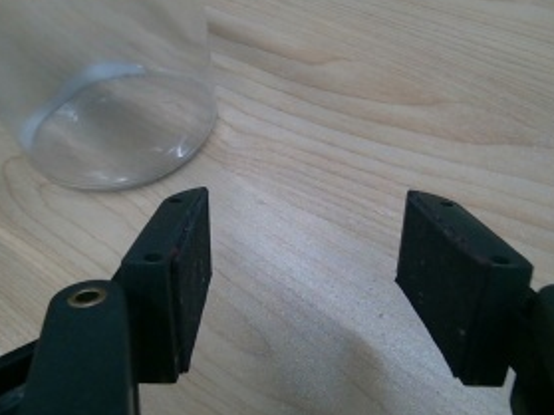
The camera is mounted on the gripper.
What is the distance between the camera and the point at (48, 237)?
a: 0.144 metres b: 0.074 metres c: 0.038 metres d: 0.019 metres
a
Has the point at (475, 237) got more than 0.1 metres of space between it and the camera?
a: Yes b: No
b
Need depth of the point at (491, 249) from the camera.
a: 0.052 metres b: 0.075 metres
b
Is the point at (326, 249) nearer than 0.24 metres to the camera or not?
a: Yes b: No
a
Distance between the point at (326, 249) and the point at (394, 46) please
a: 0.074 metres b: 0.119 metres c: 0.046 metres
b
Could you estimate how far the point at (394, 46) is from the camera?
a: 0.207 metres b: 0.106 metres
a
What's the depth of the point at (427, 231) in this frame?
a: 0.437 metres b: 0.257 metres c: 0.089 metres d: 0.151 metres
c
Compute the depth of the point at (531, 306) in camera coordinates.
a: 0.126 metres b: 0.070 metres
b
